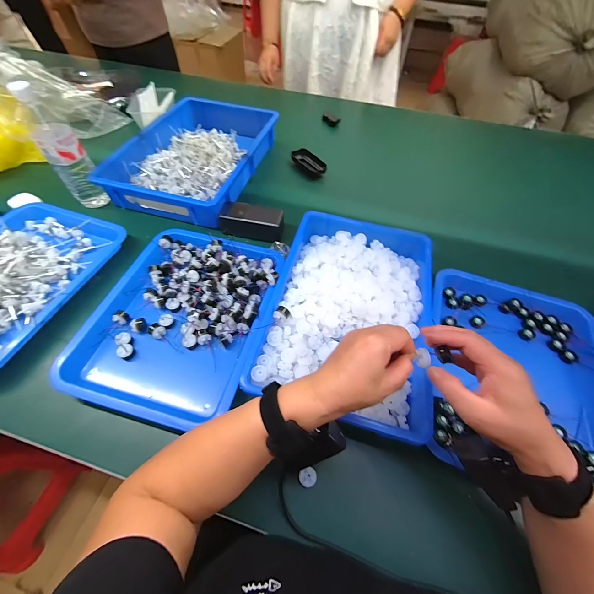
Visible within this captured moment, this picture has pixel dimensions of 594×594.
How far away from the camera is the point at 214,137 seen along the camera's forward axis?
2.369 ft

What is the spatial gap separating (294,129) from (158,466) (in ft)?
3.303

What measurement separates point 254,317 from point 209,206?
10.35 inches

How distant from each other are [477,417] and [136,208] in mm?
705

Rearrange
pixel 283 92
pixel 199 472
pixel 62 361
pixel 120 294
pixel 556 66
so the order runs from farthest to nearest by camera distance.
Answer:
pixel 556 66 → pixel 283 92 → pixel 120 294 → pixel 62 361 → pixel 199 472

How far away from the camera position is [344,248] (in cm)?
52.1

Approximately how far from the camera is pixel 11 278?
0.461 meters

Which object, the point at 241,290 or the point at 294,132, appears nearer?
the point at 241,290

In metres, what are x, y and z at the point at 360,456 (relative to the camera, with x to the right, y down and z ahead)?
(0.084, 0.212, 0.362)

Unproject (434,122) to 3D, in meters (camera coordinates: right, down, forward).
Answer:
(0.462, -0.585, 0.918)

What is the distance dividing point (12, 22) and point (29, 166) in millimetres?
1508

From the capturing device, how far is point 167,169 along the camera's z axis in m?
0.654

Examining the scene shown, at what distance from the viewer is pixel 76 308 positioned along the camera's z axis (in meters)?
0.503

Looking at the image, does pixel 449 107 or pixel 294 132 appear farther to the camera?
pixel 449 107

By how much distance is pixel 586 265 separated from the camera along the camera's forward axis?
65.1 cm

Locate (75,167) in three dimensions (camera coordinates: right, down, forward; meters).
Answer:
(-0.458, -0.267, 0.557)

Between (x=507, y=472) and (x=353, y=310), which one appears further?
(x=353, y=310)

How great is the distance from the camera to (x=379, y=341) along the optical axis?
26.0cm

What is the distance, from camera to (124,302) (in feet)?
1.516

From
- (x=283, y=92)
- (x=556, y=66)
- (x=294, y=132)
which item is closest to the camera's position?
(x=294, y=132)

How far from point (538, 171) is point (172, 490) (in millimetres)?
1160

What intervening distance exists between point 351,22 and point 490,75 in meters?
1.291

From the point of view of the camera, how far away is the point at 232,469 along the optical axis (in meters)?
0.263
